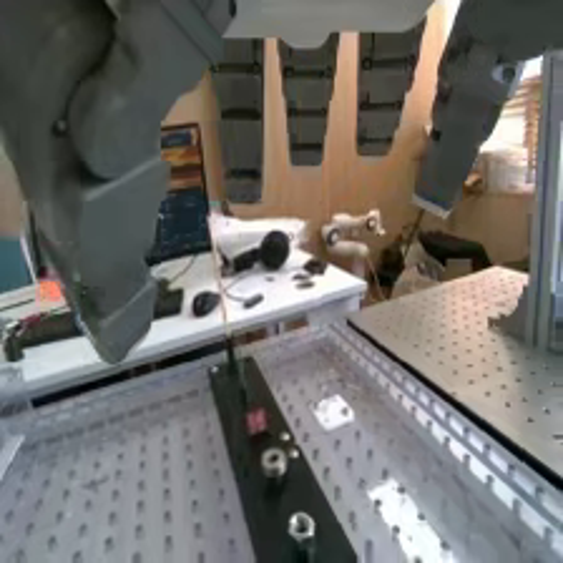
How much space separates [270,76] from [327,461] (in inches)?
103.98

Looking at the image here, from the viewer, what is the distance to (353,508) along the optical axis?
291 mm

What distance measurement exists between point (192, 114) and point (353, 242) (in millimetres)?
1489

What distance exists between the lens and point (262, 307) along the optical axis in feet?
3.04

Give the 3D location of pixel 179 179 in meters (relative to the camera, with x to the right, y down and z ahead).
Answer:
(-0.346, -0.249, 1.128)

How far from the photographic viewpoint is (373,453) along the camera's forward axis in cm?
34.1

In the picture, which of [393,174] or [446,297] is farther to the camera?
[393,174]

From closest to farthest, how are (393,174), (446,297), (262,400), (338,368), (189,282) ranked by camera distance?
1. (262,400)
2. (338,368)
3. (446,297)
4. (189,282)
5. (393,174)

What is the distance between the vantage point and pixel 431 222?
344.1 centimetres

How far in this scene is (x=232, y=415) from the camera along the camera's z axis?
40.3cm

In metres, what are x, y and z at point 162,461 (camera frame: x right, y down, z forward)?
(-0.132, 0.147, 0.369)

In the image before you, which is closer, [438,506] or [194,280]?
[438,506]

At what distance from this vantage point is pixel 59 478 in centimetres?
36.4

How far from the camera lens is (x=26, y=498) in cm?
34.5

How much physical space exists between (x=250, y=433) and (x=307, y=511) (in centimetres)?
10.6

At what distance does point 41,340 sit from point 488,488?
3.327ft

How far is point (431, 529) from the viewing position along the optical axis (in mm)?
267

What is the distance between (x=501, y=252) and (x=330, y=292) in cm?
263.0

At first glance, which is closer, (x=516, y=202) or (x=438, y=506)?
(x=438, y=506)

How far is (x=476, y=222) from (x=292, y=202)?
1.70 m

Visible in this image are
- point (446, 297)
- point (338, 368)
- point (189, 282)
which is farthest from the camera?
point (189, 282)

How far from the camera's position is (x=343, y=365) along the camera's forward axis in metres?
0.49

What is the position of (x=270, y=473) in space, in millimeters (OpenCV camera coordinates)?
(-13, 131, 308)
